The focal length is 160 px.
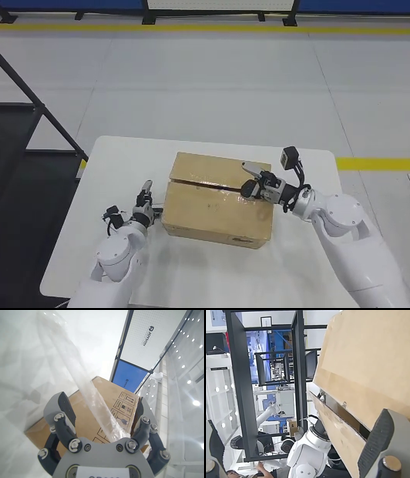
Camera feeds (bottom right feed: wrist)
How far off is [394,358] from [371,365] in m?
0.026

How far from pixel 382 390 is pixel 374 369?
24 millimetres

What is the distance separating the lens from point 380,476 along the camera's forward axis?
6.9cm

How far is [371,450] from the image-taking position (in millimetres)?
88

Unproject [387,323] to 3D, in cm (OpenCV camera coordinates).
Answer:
(6.3, -5.5, 13.4)

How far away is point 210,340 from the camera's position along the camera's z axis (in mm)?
3502

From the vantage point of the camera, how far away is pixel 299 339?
81.2cm

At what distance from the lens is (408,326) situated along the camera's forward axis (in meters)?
0.118

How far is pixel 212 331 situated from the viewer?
3551 mm

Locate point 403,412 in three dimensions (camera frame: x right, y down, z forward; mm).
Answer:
(62, 13, 106)

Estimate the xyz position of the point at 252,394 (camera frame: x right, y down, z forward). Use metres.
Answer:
(-0.360, 0.019, 1.053)

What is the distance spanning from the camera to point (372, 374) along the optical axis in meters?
0.144

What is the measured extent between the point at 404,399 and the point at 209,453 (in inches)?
4.78

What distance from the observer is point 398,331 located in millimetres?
123

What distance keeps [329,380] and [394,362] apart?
118 millimetres

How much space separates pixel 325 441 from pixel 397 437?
33.8 centimetres

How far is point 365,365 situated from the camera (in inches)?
6.15

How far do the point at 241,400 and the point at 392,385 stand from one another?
0.808 metres
